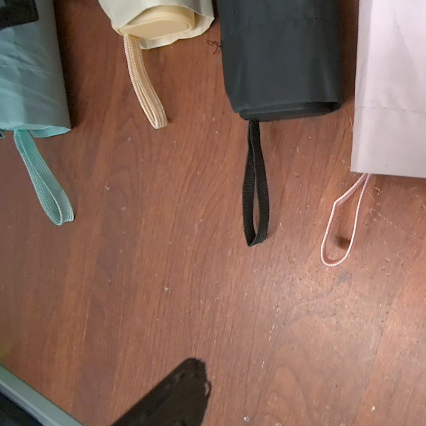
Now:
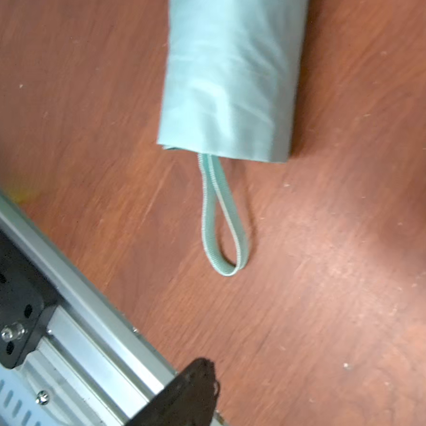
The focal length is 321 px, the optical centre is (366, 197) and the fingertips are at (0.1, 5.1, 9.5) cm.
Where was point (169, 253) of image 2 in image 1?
[105, 367]
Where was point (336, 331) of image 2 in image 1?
[230, 391]
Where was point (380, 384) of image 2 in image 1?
out of view
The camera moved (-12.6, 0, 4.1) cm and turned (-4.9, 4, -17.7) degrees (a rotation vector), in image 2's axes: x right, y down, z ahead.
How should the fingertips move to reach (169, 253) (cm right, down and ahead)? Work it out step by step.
In image 1: (105, 367)
Lens distortion: small
Without the rotation = (105, 367) rotated by (4.9, -4, 17.7) degrees = (37, 251)
Disparity in x = 37 - 169 = -132 px
Pixels from centre = 37 - 366 = -329 px
Depth = (focal length · move right - pixels from centre · move ahead) / disparity = (321 · (-12.6) - (-329) · 4.1) / (-132) = (-4044.6 - (-1348.9)) / (-132) = -2695.7 / (-132) = 20.4 cm
Right of the camera ≈ -12.5 cm
Down from the camera ≈ 3.4 cm
Offset = (right, down, depth) - fingertips = (-12.5, 3.4, 20.4) - (0.1, 5.1, 9.5) = (-12.6, -1.7, 10.9) cm
If I closed now, would that point be between the fingertips? no
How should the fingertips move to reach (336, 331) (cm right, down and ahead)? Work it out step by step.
In image 1: (230, 391)
Lens distortion: small
Without the rotation = (230, 391) rotated by (4.9, -4, 17.7) degrees = (160, 309)
Disparity in x = 160 - 336 = -176 px
Pixels from centre = 160 - 366 = -206 px
Depth = (focal length · move right - pixels from centre · move ahead) / disparity = (321 · (-12.6) - (-206) · 4.1) / (-176) = (-4044.6 - (-844.6)) / (-176) = -3200 / (-176) = 18.2 cm
Right of the camera ≈ -1.7 cm
Down from the camera ≈ 7.1 cm
Offset = (right, down, depth) - fingertips = (-1.7, 7.1, 18.2) - (0.1, 5.1, 9.5) = (-1.8, 2.0, 8.7) cm
If I closed now, would that point be between the fingertips? no
